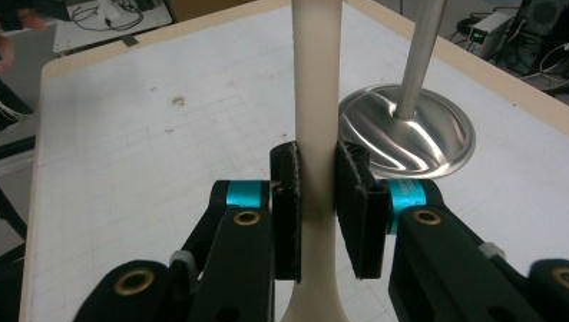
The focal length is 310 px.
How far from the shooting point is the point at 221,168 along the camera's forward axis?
322 mm

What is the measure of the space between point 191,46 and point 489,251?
1.689 feet

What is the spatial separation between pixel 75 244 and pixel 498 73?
53.6cm

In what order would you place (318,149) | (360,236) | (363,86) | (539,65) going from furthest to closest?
(539,65) > (363,86) > (318,149) > (360,236)

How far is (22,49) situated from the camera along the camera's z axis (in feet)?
6.41

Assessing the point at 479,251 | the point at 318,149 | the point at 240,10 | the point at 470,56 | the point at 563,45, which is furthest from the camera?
the point at 563,45

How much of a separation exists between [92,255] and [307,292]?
225 mm

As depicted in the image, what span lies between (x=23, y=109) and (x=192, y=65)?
1.50 m

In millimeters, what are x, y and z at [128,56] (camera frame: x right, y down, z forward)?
(-249, -167, 492)

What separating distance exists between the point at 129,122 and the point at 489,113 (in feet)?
1.38

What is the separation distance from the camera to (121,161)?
34.1cm

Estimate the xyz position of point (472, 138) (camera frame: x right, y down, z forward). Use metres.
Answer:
(0.192, -0.023, 0.315)

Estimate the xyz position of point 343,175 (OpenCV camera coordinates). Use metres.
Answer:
(0.018, 0.004, 0.094)

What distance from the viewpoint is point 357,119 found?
0.35 m

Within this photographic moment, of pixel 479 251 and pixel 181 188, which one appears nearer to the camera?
pixel 479 251

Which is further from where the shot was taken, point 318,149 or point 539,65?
point 539,65

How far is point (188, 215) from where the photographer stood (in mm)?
287

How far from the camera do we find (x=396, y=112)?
330 millimetres

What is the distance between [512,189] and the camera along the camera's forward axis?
0.910ft

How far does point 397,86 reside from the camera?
37.8cm

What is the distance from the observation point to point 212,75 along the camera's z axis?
1.436ft

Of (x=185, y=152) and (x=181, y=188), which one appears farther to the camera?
(x=185, y=152)

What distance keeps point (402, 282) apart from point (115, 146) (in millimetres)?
364
